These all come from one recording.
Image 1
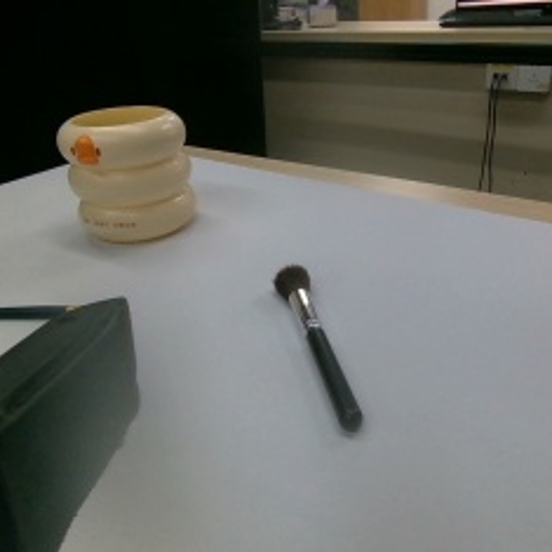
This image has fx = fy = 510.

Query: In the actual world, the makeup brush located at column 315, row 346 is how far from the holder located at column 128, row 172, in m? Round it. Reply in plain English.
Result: Taking depth into account, the makeup brush located at column 315, row 346 and the holder located at column 128, row 172 are 0.23 m apart.
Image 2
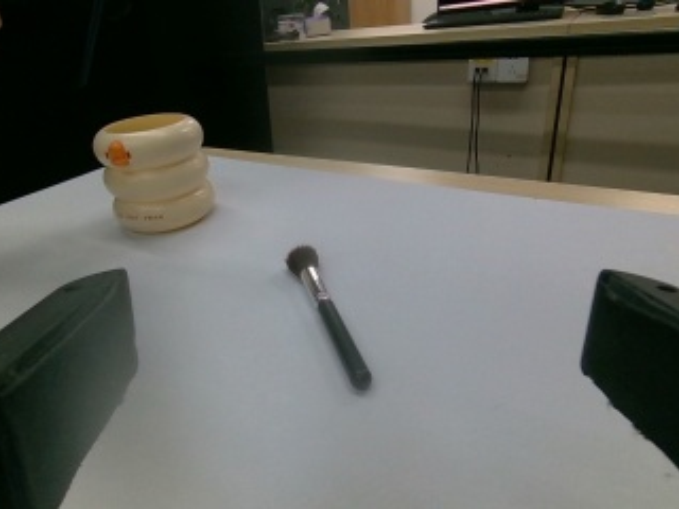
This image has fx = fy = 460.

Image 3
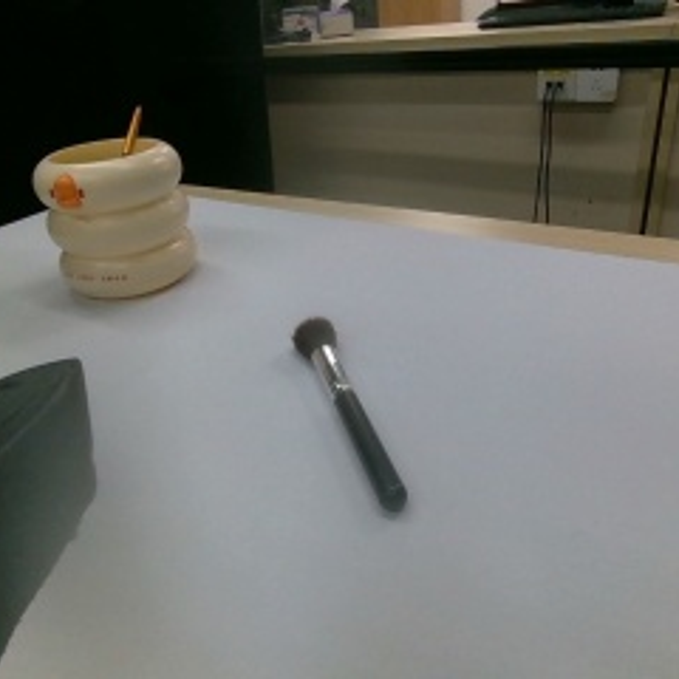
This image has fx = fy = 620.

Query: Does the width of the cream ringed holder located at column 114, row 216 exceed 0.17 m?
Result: no
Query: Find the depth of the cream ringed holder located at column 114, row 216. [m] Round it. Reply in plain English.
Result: The estimated depth of the cream ringed holder located at column 114, row 216 from the camera is 0.42 m.
